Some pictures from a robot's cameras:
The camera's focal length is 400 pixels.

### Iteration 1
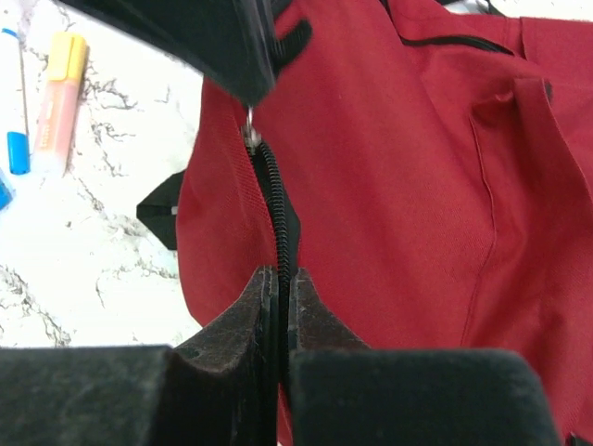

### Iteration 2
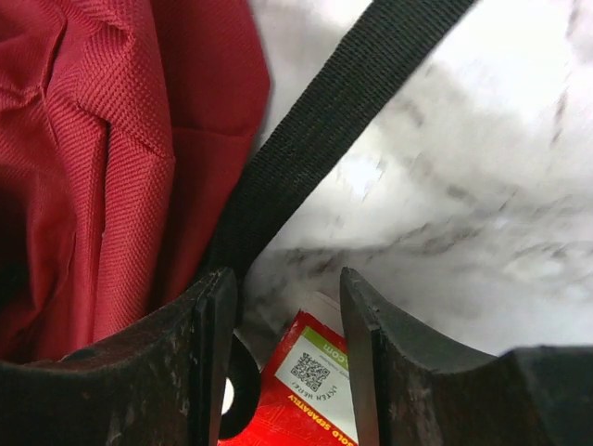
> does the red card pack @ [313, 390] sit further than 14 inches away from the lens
No.
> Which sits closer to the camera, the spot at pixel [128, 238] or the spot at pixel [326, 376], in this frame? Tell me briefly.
The spot at pixel [128, 238] is the nearer one.
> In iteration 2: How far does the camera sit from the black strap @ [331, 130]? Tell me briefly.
5.5 inches or so.
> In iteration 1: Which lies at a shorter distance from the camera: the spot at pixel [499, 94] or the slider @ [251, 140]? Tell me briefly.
The slider @ [251, 140] is closest.
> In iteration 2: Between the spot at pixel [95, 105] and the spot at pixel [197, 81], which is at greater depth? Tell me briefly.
The spot at pixel [197, 81], by depth.
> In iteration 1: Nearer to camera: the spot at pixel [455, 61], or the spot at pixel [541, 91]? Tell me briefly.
The spot at pixel [541, 91] is in front.
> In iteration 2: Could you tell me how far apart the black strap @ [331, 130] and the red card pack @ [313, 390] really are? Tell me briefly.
Approximately 3.8 inches.
